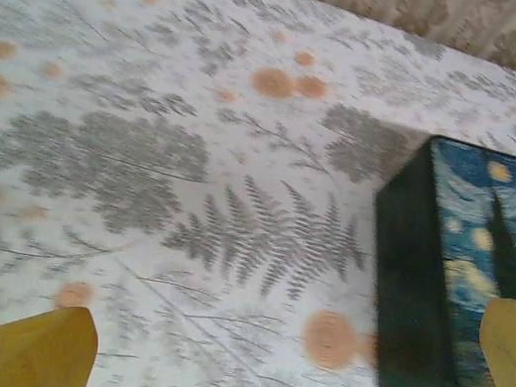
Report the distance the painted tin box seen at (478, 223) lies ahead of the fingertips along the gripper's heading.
Estimated 6 inches.

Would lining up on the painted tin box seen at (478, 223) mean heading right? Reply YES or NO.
YES.

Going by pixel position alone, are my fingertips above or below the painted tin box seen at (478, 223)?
The fingertips appear below the painted tin box seen at (478, 223) in the photo.

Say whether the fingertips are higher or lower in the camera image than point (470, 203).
The fingertips are lower in the camera image.

